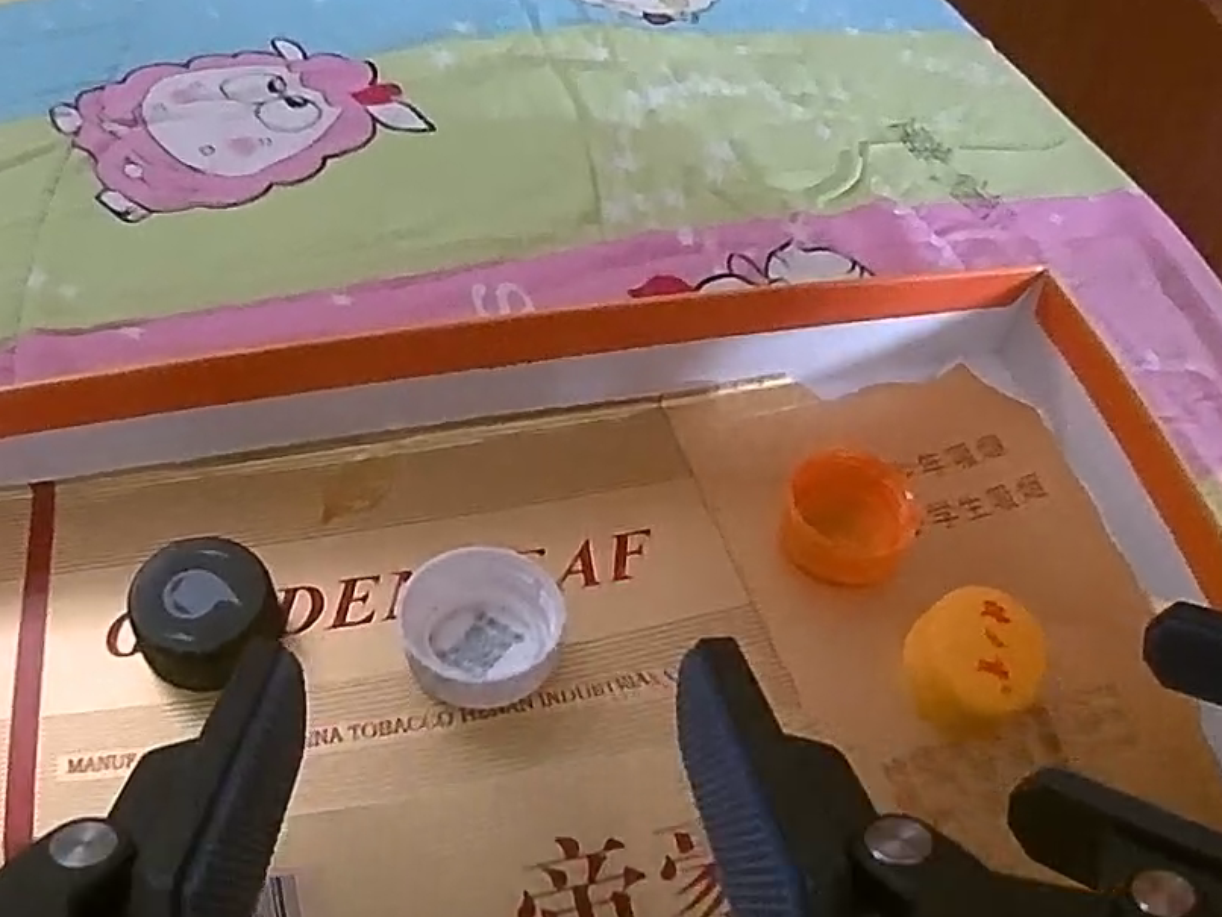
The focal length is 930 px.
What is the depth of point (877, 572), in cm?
18.5
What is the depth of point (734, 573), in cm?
19.1
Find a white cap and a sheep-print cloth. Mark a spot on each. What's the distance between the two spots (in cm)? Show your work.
White cap: pixel (476, 617), depth ≈ 17.1 cm
Sheep-print cloth: pixel (350, 131), depth ≈ 30.0 cm
Difference across the image ≈ 14.1 cm
Depth difference = 30.0 - 17.1 = 12.9 cm
Total distance = √(difference across the image² + depth difference²) = √(14.1² + 12.9²) = 19.1 cm
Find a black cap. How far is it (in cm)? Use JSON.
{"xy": [199, 596], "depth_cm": 17.0}
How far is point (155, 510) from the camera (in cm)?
19.6
